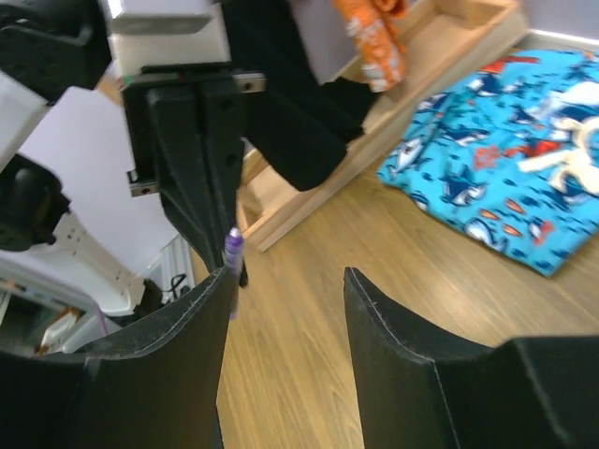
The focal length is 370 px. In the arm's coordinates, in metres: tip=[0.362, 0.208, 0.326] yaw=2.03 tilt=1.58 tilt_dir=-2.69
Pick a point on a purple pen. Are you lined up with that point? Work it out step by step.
Purple pen: pixel (234, 242)
Where the gripper would land if lowered straight down: (482, 424)
Offset right in the picture ≈ -0.044 m
Offset up in the picture ≈ 0.043 m
Picture right, in the arm's axes = (cos(yaw), sin(yaw)) = (cos(2.03), sin(2.03)) = (-0.443, 0.896)
Picture up, in the arm's axes = (-sin(yaw), cos(yaw)) = (-0.896, -0.443)
Move = offset right × picture right + offset up × picture up = -0.044 × (-0.443, 0.896) + 0.043 × (-0.896, -0.443) = (-0.019, -0.058) m
Goal = tip + move = (0.362, 0.208) + (-0.019, -0.058) = (0.343, 0.150) m
Distance to move = √((-0.019)² + (-0.058)²) = 0.061 m
Lined up (within 0.02 m)? 0.061 ≥ 0.02, so no
